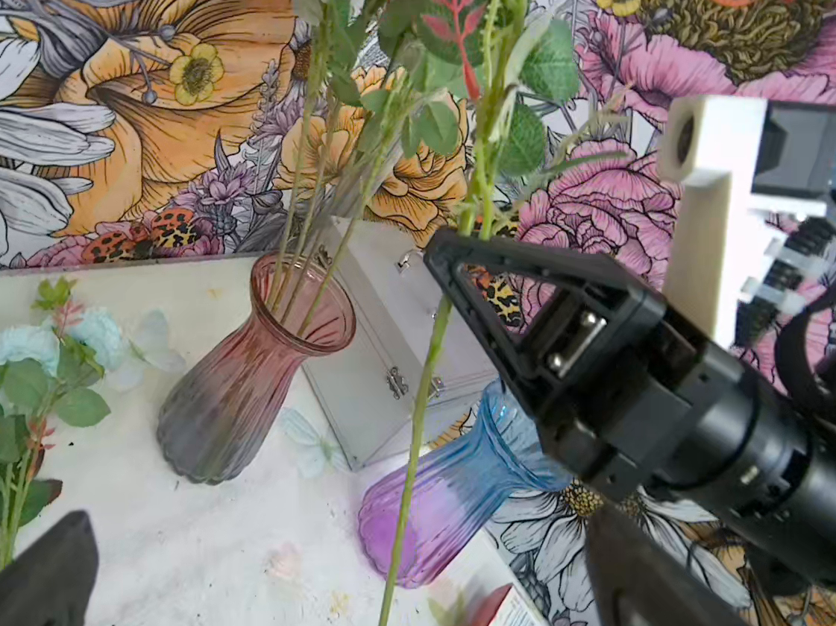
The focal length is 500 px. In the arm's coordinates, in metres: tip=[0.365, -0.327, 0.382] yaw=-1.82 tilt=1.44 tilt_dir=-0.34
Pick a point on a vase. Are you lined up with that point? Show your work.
Vase: pixel (221, 406)
Spot straight below the gripper: below the image
Error right in the image ≈ 0.046 m
Error up in the image ≈ 0.240 m
Image right, in the arm's axes = (cos(yaw), sin(yaw)) = (cos(-1.82), sin(-1.82)) = (-0.247, -0.969)
Image up, in the arm's axes = (-sin(yaw), cos(yaw)) = (0.969, -0.247)
Move = error right × image right + error up × image up = 0.046 × (-0.247, -0.969) + 0.240 × (0.969, -0.247) = (0.221, -0.104) m
Target = tip + move = (0.365, -0.327) + (0.221, -0.104) = (0.586, -0.431) m
Distance to move = √(0.221² + (-0.104)²) = 0.244 m
Lined up (within 0.02 m)? 0.244 ≥ 0.02, so no
